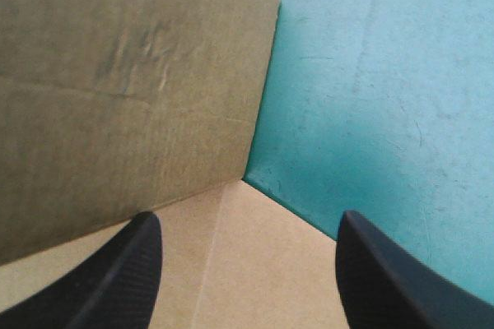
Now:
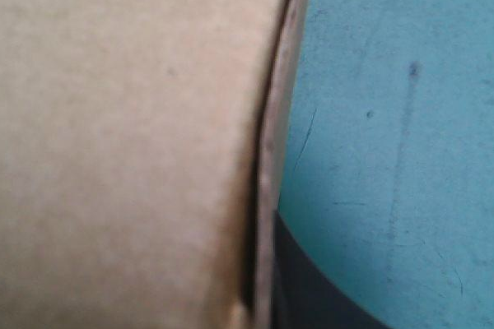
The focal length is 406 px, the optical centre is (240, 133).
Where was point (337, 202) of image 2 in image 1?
[303, 59]
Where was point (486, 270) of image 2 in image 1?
[452, 124]
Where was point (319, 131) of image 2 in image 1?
out of view
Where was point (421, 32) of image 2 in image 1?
out of view
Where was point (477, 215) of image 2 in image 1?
[452, 67]
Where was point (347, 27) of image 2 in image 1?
out of view
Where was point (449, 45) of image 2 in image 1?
out of view
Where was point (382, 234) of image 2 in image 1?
[348, 90]
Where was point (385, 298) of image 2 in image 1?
[345, 153]
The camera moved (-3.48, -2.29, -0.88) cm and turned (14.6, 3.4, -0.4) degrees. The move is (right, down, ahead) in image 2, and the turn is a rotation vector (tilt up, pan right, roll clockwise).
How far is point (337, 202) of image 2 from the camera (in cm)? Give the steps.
In image 1: (303, 59)
Lens distortion: small
Without the rotation = (303, 59) rotated by (-14.6, -3.4, 0.4) degrees = (278, 164)
Disparity in x = 278 − 337 = -59 px
Pixels from centre = 278 − 240 = 38 px
Depth = (focal length × move right − pixels from centre × move ahead) ÷ disparity = (406 × (-3.48) − 38 × (-0.88)) ÷ (-59) = (-1412.88 − (-33.44)) ÷ (-59) = -1379.44 ÷ (-59) = 23.4 cm
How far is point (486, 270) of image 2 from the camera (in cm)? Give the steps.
In image 1: (452, 124)
Lens distortion: small
Without the rotation = (452, 124) rotated by (-14.6, -3.4, 0.4) degrees = (427, 229)
Disparity in x = 427 − 486 = -59 px
Pixels from centre = 427 − 240 = 187 px
Depth = (focal length × move right − pixels from centre × move ahead) ÷ disparity = (406 × (-3.48) − 187 × (-0.88)) ÷ (-59) = (-1412.88 − (-164.56)) ÷ (-59) = -1248.32 ÷ (-59) = 21.2 cm
